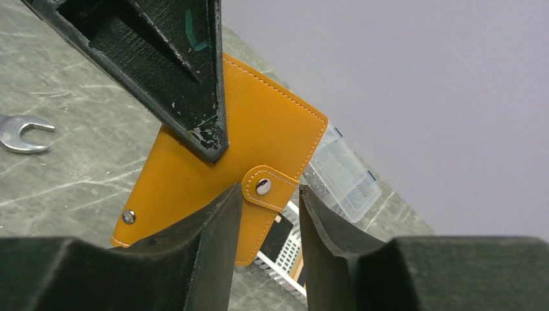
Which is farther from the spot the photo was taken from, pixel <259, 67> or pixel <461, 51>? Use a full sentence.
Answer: Of pixel <259, 67> and pixel <461, 51>, the more remote from the camera is pixel <259, 67>.
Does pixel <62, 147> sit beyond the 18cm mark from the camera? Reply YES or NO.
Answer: YES
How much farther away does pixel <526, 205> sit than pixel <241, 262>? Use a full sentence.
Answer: The depth offset of pixel <526, 205> relative to pixel <241, 262> is 43.1cm.
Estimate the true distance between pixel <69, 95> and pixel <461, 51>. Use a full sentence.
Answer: As the crow flies, pixel <69, 95> to pixel <461, 51> is 63.4cm.
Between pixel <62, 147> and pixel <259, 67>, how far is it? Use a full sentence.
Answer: The segment joining pixel <259, 67> and pixel <62, 147> has a length of 44.2cm.
